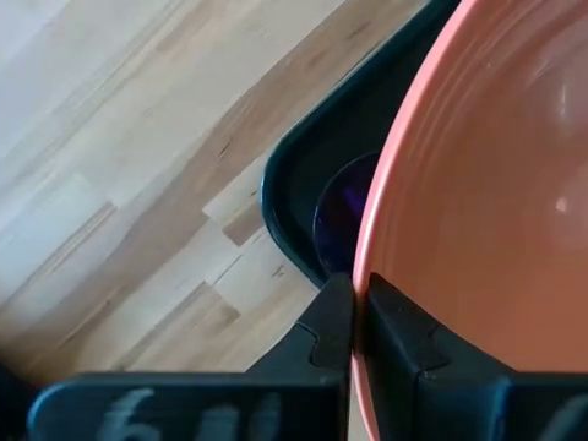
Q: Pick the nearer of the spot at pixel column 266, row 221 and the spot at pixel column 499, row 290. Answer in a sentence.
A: The spot at pixel column 499, row 290 is closer to the camera.
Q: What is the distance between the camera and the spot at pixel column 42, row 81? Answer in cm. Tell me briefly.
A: Approximately 31.9 cm.
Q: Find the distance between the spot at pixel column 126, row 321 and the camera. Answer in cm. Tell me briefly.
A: Around 35.1 cm.
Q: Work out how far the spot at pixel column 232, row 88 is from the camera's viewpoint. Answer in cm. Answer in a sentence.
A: The spot at pixel column 232, row 88 sits about 32.5 cm away.
